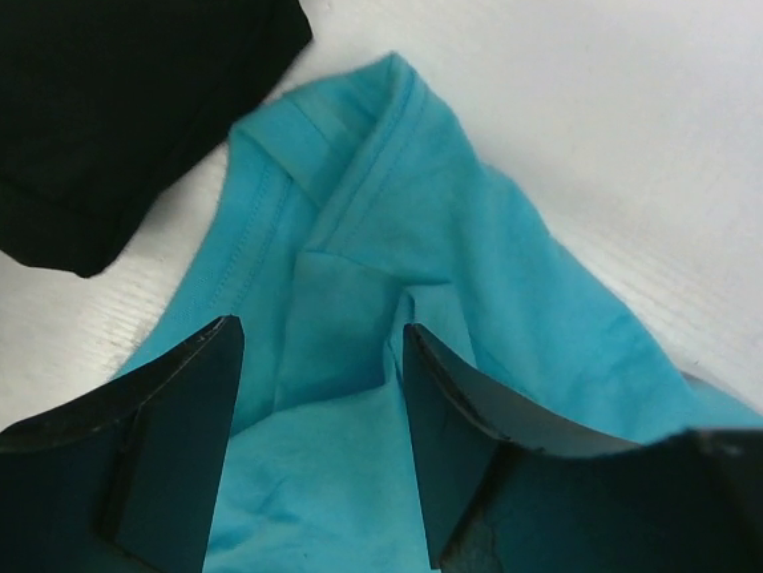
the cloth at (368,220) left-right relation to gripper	right
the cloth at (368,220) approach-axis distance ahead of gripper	4cm
